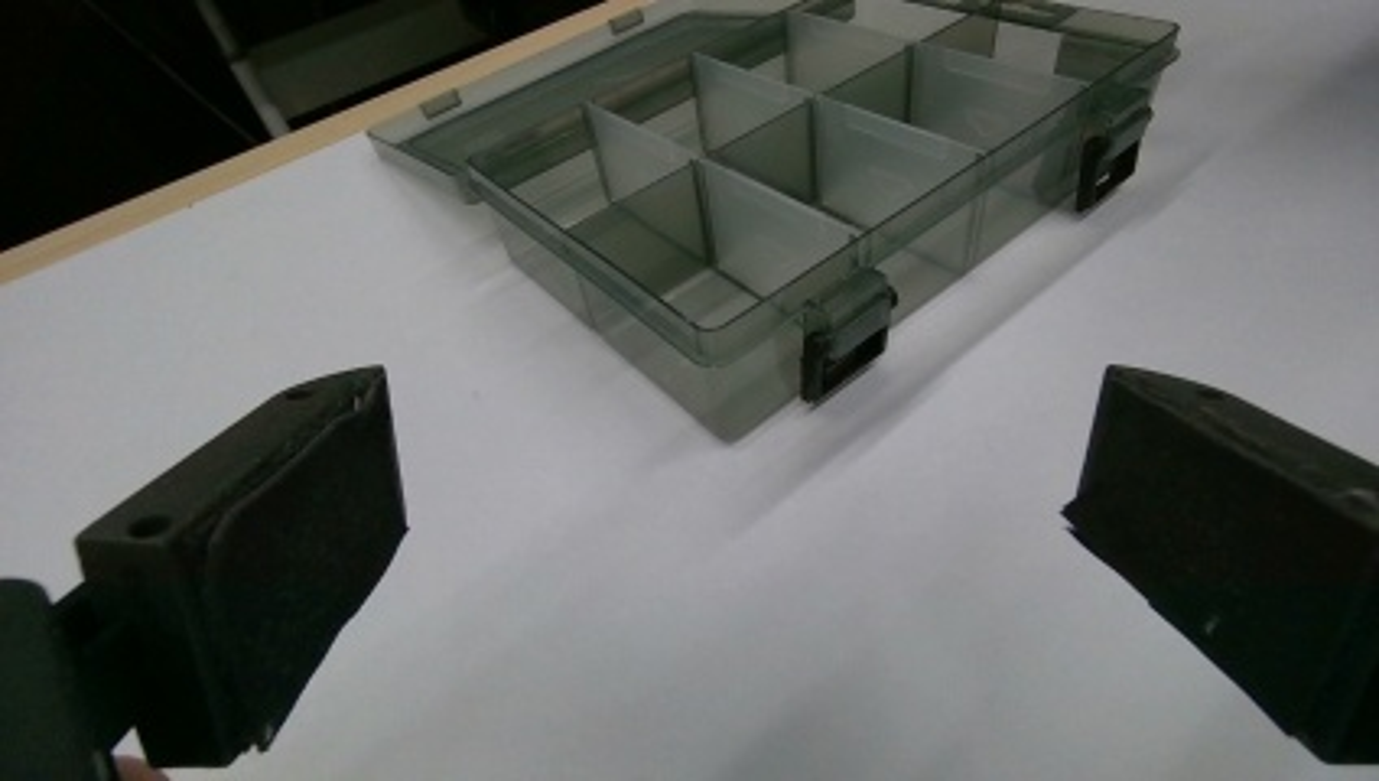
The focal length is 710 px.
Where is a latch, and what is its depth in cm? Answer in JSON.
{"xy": [850, 317], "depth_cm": 17.1}
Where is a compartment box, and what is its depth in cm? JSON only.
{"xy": [830, 138], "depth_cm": 22.8}
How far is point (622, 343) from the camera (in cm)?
20.8
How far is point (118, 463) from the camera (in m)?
0.22
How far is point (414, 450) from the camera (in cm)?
20.1
